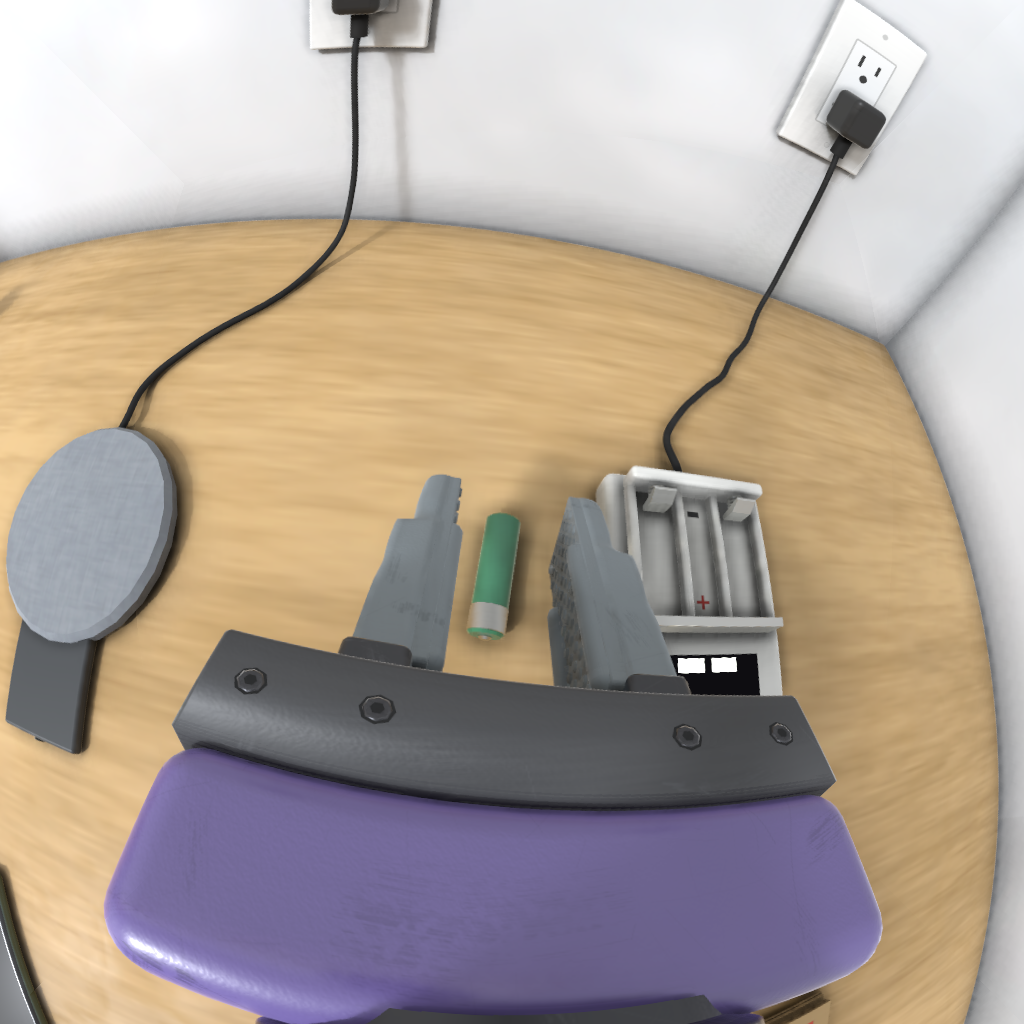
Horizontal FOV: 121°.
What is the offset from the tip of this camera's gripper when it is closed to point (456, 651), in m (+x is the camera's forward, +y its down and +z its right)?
(0.026, 0.049, -0.020)

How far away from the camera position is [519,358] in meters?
0.25

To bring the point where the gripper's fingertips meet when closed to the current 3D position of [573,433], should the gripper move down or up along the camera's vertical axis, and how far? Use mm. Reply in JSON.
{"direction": "up", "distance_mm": 43}

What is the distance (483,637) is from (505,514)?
0.05 m

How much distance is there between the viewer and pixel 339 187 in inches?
10.67

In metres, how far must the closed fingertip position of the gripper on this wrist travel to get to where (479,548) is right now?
0.05

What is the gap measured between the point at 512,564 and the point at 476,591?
0.058ft

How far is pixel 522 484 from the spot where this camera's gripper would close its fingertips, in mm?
65

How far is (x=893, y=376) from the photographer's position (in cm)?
32.9

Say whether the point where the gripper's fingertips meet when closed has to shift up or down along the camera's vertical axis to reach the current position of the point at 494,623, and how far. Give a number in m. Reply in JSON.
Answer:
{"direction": "down", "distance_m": 0.036}

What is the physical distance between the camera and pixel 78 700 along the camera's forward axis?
132 mm

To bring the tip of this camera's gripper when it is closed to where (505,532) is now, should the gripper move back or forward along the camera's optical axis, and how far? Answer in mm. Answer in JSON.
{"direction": "forward", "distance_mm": 36}

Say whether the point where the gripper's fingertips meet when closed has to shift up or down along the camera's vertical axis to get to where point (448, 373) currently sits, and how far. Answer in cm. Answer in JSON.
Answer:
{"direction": "up", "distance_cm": 7.4}

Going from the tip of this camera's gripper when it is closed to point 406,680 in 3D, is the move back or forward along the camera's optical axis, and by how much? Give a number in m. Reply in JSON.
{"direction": "back", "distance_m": 0.091}

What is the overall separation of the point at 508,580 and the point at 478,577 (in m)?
0.01

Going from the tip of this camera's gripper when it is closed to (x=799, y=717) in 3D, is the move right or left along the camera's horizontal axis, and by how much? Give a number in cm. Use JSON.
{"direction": "right", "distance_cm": 5.0}

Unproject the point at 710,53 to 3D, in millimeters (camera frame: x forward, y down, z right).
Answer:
(174, -265, 115)

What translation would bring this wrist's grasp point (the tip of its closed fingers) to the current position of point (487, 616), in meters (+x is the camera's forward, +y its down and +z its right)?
(0.020, 0.034, -0.007)

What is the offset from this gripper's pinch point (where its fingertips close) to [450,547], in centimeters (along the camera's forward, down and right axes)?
(-4.2, 0.4, -1.3)

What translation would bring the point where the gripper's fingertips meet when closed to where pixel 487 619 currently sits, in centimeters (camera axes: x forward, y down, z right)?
(1.9, 3.5, -0.7)
